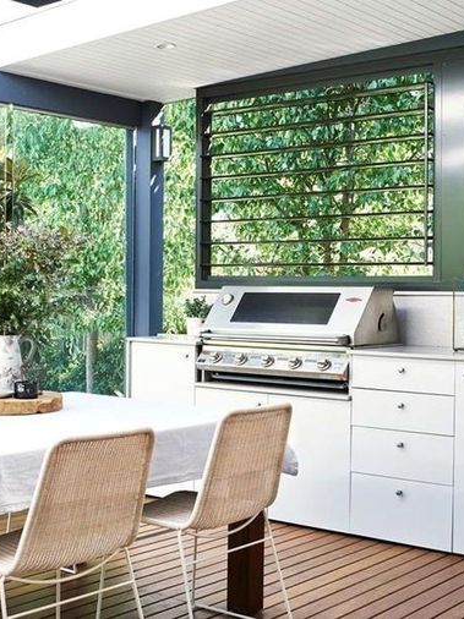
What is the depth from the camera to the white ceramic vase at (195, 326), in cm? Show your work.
Edges: (194, 317), (194, 337)
Actual span parallel to the image plane: about 12.0 cm
Apparent span = 337 - 317 = 20 px
Focal length: about 990 px
Depth = focal length * actual span / apparent span = 990 * 12.0 / 20 = 594.0 cm
